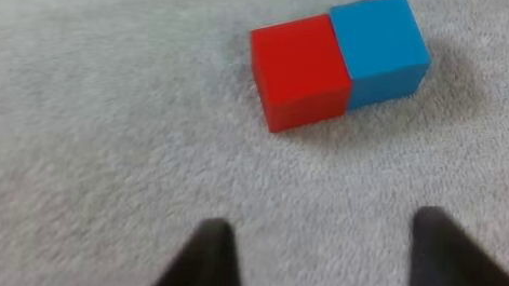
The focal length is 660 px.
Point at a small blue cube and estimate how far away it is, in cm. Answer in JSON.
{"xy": [386, 54], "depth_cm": 28.2}
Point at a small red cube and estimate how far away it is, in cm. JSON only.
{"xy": [299, 70], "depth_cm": 27.8}
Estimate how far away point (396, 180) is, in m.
0.299
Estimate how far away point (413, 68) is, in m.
0.285
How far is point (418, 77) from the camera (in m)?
0.297
